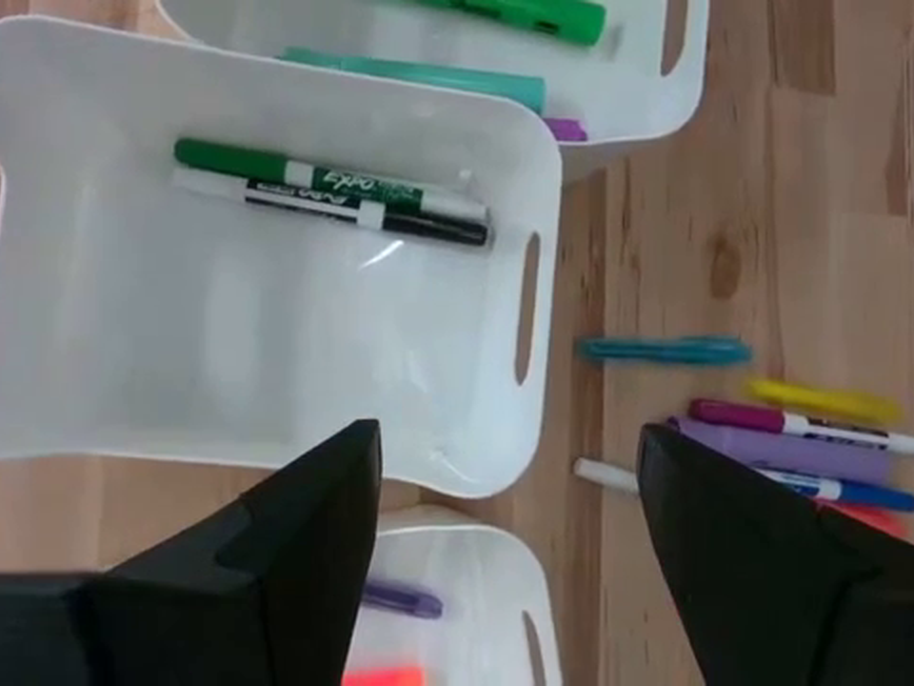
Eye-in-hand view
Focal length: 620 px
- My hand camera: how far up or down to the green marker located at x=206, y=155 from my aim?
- up 4.4 cm
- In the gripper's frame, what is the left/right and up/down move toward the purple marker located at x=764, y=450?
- right 13.4 cm, down 9.4 cm
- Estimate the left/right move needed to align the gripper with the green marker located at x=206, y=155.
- left 12.2 cm
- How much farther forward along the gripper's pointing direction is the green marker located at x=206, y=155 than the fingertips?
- approximately 17.8 cm
